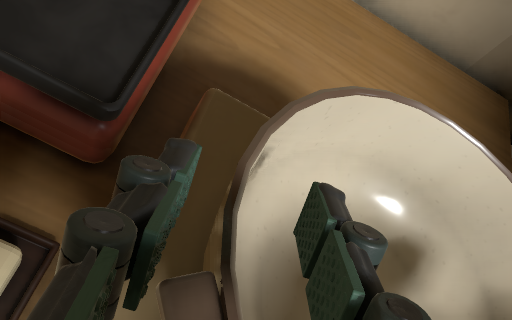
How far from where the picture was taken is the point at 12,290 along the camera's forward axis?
285mm

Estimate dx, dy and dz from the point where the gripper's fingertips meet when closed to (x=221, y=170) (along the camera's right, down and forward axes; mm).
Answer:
(-20, -12, 150)

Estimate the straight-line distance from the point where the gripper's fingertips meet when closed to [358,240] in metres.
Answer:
0.042

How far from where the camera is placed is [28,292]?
28.1cm

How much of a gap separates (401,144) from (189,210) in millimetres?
137

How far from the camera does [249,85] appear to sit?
0.451 meters

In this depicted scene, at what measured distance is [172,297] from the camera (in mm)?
167

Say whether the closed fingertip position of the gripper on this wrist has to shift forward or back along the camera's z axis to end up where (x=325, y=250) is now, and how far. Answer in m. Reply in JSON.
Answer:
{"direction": "back", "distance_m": 0.023}

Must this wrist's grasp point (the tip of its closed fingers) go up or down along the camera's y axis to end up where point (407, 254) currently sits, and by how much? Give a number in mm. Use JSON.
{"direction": "down", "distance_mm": 42}

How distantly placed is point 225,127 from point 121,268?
0.768ft

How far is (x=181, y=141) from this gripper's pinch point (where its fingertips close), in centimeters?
3.6

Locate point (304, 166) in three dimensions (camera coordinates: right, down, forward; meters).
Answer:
(0.029, 0.004, 0.282)

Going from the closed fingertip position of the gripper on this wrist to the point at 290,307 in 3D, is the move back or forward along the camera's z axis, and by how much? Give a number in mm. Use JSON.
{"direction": "forward", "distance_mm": 87}

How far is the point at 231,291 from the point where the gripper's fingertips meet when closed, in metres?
0.029

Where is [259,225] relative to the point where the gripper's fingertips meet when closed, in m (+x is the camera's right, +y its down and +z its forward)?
(0.005, 0.017, 0.091)

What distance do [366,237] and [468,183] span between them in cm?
17.1

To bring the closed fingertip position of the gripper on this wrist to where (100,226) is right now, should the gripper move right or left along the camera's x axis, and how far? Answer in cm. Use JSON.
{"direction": "left", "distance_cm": 3.2}

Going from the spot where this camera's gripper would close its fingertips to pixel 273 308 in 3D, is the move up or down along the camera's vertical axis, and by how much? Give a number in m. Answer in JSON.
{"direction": "down", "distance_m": 0.060}

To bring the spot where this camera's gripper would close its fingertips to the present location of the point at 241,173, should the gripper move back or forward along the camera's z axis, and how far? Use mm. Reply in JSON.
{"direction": "forward", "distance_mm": 26}

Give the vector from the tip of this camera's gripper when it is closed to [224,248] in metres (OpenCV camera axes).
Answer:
(-0.009, 0.014, 0.008)
